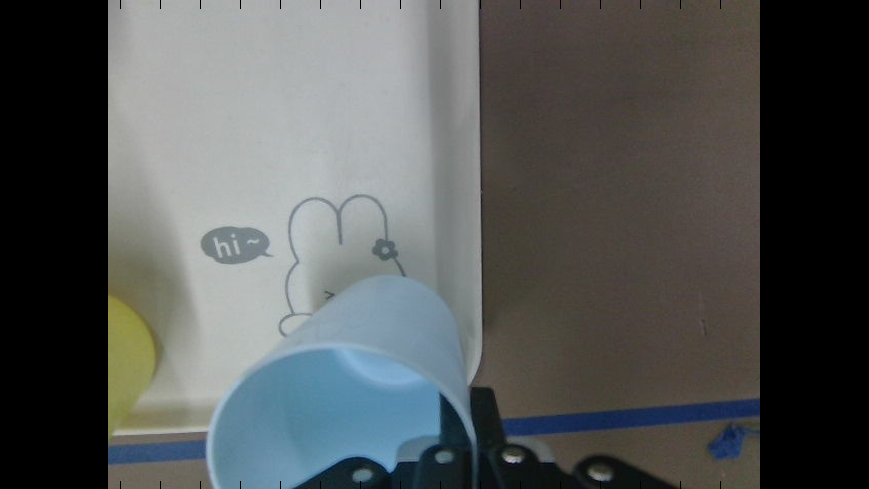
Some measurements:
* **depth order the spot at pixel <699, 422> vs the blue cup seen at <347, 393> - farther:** the spot at pixel <699, 422>
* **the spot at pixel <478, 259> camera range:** 203 millimetres
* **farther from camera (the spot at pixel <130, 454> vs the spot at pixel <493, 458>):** the spot at pixel <130, 454>
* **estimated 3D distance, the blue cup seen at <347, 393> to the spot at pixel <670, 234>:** 156 millimetres
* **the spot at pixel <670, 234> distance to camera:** 212 millimetres
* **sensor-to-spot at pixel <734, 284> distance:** 218 millimetres
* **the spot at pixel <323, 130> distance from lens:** 193 millimetres
